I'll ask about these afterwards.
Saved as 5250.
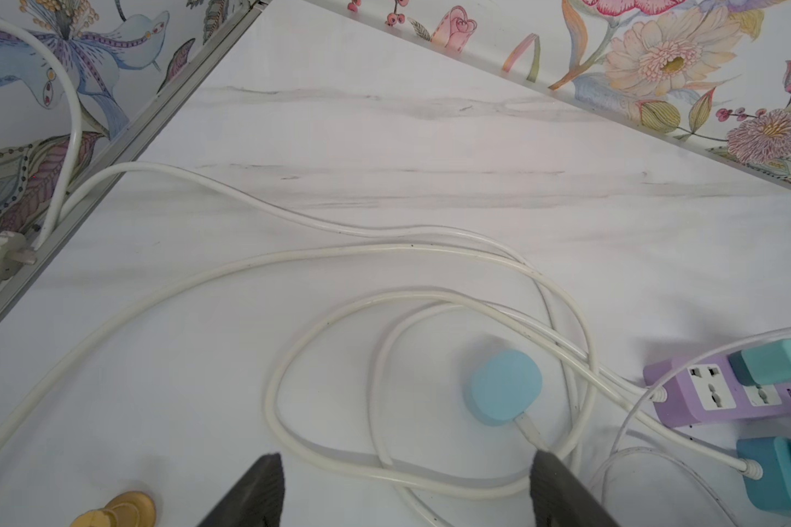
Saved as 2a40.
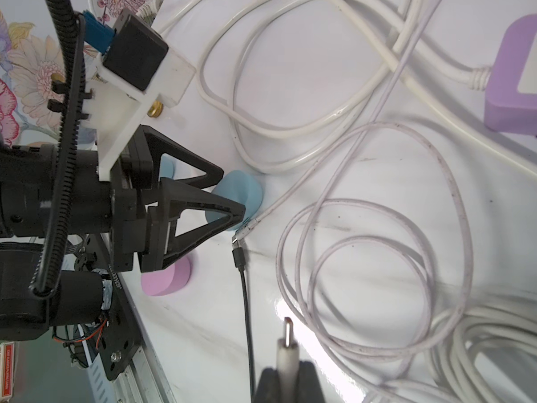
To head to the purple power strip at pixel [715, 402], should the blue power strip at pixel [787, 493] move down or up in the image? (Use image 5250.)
Up.

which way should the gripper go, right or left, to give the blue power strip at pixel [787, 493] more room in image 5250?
Left.

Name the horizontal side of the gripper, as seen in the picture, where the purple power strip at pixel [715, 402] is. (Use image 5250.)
Right.

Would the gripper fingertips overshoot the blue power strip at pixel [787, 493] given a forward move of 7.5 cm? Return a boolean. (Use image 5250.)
False

